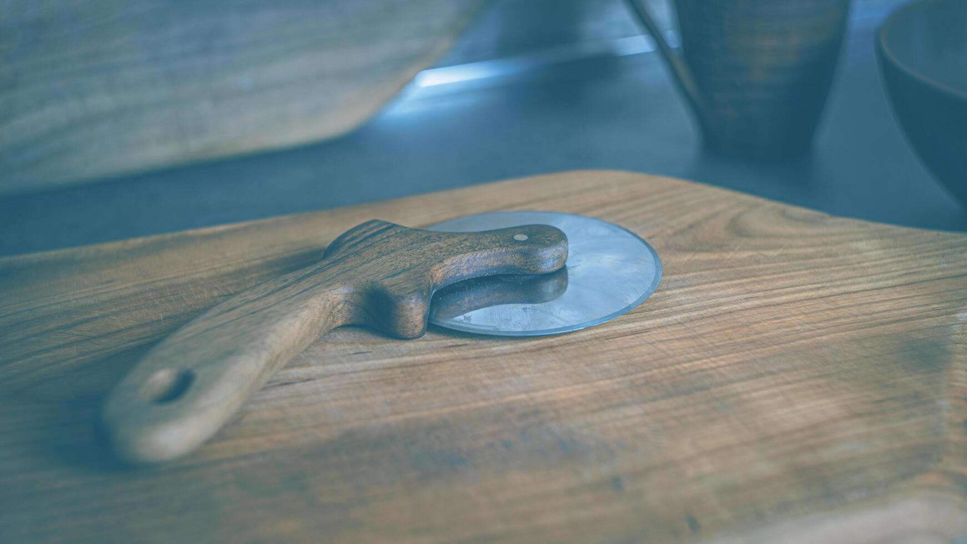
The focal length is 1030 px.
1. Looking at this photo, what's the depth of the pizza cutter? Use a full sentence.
The depth of the pizza cutter is 0.375 meters.
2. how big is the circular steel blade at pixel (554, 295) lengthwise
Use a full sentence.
Physically, the circular steel blade at pixel (554, 295) is about 0.090 meters in length.
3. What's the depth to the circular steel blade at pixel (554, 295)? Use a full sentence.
The distance from the camera to the circular steel blade at pixel (554, 295) is 0.397 meters.
